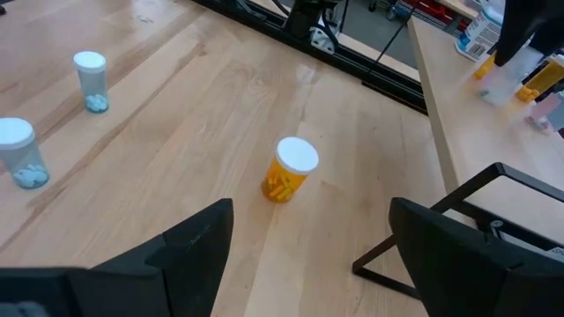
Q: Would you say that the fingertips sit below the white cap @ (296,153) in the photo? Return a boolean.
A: True.
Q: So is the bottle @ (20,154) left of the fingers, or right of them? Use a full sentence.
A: To bring the tool in line with the bottle @ (20,154), nudge it left.
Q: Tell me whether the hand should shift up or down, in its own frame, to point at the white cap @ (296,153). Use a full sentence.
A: For pointing at the white cap @ (296,153), the required vertical shift in the tool frame is down.
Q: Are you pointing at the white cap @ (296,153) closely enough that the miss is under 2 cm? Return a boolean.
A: false
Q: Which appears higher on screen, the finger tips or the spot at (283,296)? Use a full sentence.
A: The finger tips are higher in the frame.
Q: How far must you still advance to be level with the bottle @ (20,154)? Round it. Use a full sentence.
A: The gripper's remaining advance to be level with the bottle @ (20,154) is 10 cm.
